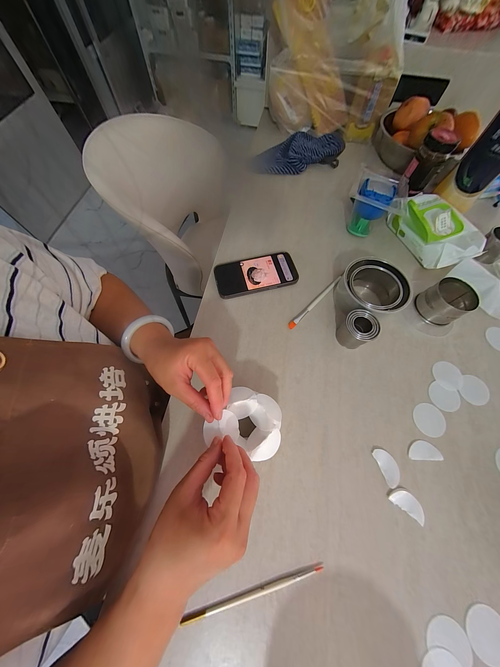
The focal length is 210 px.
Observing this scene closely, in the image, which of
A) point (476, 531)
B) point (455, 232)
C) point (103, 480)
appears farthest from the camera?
point (455, 232)

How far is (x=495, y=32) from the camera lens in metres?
0.60

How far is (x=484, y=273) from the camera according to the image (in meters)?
0.40

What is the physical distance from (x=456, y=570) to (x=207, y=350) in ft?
1.37

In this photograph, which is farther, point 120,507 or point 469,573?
point 469,573

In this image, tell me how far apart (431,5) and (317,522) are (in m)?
1.22

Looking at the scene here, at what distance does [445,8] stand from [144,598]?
1.27 m

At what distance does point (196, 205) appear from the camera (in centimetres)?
87.3

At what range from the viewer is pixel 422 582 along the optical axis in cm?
26.0

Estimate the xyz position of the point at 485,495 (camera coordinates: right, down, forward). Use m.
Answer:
(0.328, 0.225, 0.295)

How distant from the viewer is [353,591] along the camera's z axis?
0.836 ft

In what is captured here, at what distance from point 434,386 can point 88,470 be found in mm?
494

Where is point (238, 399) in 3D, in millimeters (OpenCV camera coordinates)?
(-15, 89, 285)

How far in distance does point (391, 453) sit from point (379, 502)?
0.219ft

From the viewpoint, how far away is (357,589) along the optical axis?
0.837ft

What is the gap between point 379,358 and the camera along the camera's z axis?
1.219 ft

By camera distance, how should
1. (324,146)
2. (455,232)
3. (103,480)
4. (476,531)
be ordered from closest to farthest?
(103,480), (476,531), (455,232), (324,146)

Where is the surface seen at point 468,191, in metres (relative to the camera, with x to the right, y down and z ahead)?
(0.455, -0.296, 0.440)

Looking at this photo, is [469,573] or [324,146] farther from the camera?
[324,146]

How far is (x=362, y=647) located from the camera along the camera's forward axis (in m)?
0.24

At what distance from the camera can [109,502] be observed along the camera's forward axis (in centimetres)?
22.5

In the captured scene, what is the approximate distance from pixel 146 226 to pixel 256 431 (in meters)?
0.53
